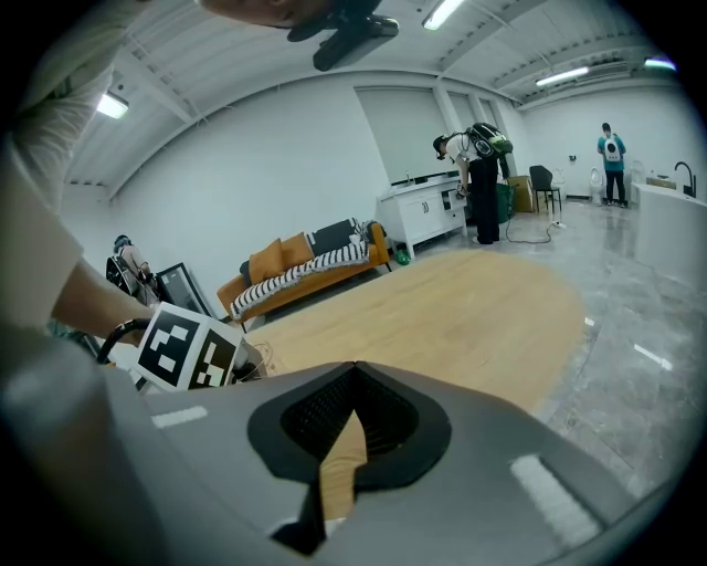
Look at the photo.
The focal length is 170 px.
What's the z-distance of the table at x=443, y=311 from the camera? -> 0.31 metres
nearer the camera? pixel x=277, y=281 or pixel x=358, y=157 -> Pixel x=277, y=281
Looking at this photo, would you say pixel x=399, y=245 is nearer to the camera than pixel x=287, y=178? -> No
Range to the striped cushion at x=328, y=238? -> 1.94 metres
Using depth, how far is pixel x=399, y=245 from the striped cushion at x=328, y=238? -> 0.95 metres
